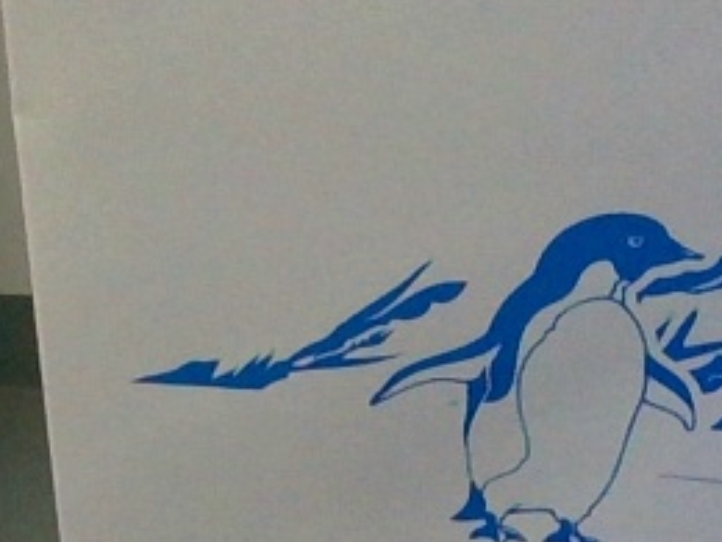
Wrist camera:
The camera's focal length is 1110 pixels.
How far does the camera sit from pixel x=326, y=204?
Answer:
0.356 m
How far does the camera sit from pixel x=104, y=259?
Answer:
0.375 m
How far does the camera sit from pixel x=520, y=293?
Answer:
0.359 m
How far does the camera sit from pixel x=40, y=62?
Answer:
0.349 m
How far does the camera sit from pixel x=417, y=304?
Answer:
0.365 m
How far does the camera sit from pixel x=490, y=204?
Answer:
0.350 m
